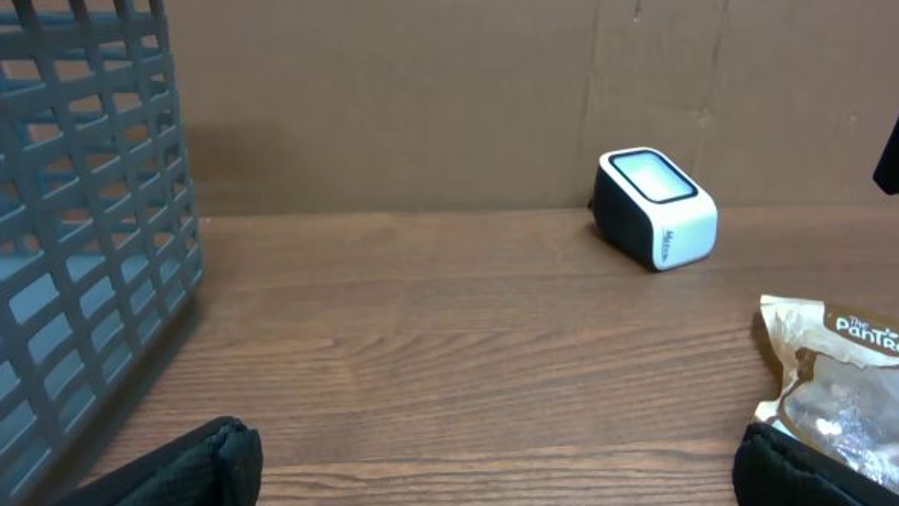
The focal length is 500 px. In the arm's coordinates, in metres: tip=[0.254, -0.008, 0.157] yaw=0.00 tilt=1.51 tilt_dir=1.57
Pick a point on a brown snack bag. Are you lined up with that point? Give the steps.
Brown snack bag: pixel (875, 404)
Spot straight below the gripper: below the image
Offset right in the image ≈ 0.228 m
Offset up in the image ≈ 0.146 m
Image right, in the arm's axes = (cos(yaw), sin(yaw)) = (cos(0.00), sin(0.00)) = (1.000, 0.000)
Image up, in the arm's axes = (-sin(yaw), cos(yaw)) = (0.000, 1.000)
Move = offset right × image right + offset up × image up = 0.228 × (1.000, 0.000) + 0.146 × (0.000, 1.000) = (0.228, 0.146) m
Target = tip + move = (0.254, -0.008) + (0.228, 0.146) = (0.482, 0.138) m
Distance to move = √(0.228² + 0.146²) = 0.271 m
Lined up (within 0.02 m)? 0.271 ≥ 0.02, so no
